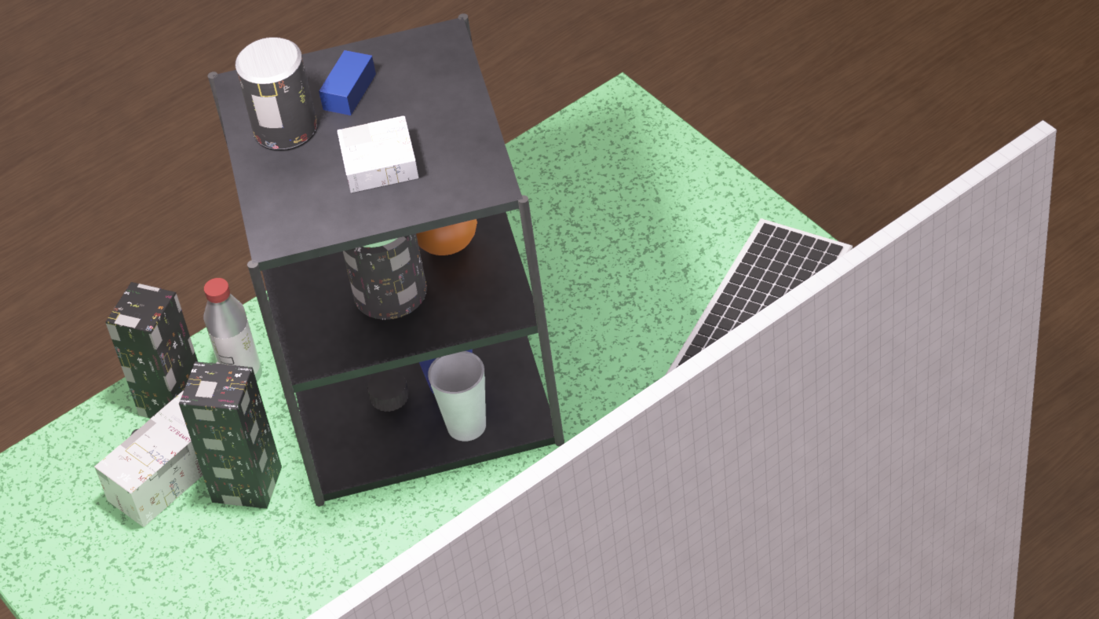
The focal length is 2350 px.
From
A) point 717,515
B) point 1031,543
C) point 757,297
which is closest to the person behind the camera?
point 717,515

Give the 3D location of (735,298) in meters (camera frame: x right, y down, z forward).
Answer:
(0.237, -0.014, 3.006)

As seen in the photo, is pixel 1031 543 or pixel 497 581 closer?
pixel 497 581

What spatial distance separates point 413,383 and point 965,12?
7.039ft

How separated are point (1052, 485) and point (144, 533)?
67.34 inches

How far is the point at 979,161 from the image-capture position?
4.454 meters

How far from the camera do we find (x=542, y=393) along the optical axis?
293.8cm

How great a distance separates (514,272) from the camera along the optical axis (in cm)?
279.3

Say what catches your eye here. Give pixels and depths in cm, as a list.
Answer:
- box [231,434]: 277.2 cm
- cup [460,393]: 281.6 cm

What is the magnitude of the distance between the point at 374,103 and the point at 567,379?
473mm

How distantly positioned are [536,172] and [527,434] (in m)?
0.467

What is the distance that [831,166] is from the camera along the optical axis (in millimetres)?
4484

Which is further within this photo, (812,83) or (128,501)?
(812,83)

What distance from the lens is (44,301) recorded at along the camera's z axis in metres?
4.449

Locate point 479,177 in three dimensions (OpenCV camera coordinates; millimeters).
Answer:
(-78, -146, 2608)

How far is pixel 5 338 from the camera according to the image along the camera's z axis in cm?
439.4

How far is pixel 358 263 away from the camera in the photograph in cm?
269.1

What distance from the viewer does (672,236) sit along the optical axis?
311.2 centimetres
